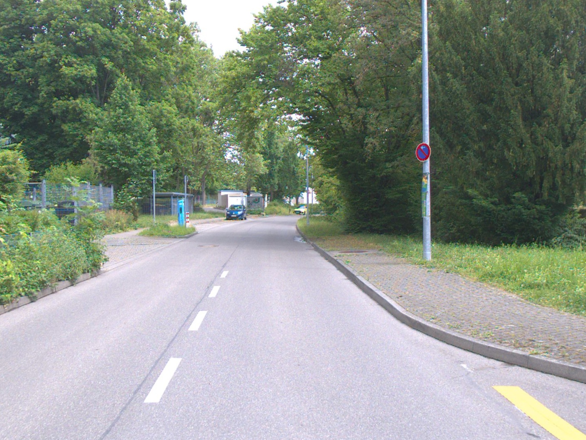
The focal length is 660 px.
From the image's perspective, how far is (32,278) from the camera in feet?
34.0

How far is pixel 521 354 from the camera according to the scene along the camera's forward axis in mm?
6860

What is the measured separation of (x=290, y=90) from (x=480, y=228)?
9613 millimetres

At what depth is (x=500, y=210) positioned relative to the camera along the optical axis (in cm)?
1856

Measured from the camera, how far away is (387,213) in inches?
1246

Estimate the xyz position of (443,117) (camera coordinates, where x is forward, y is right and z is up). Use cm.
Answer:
(1912, 435, 282)

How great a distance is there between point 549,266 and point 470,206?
8.34 meters

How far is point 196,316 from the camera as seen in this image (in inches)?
368

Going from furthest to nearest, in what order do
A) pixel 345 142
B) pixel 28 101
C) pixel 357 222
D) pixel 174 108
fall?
pixel 174 108 → pixel 28 101 → pixel 357 222 → pixel 345 142

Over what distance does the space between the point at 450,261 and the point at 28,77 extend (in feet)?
138

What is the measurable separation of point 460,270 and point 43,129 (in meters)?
45.7

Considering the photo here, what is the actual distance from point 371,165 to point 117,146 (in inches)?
623

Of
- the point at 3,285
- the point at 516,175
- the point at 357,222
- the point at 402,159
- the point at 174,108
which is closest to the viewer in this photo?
the point at 3,285

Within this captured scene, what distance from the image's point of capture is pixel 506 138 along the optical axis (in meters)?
17.7

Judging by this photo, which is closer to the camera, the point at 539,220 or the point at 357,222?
the point at 539,220

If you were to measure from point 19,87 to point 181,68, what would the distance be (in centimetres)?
1593

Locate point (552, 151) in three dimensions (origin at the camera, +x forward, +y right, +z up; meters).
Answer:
(16.86, 6.56, 1.65)

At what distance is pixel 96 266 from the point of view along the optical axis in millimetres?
14214

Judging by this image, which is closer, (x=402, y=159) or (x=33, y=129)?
(x=402, y=159)

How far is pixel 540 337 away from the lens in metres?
7.44

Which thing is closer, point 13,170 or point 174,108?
point 13,170

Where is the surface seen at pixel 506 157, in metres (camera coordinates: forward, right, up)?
(18.56, 5.94, 1.65)

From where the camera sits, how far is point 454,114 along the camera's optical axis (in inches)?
751
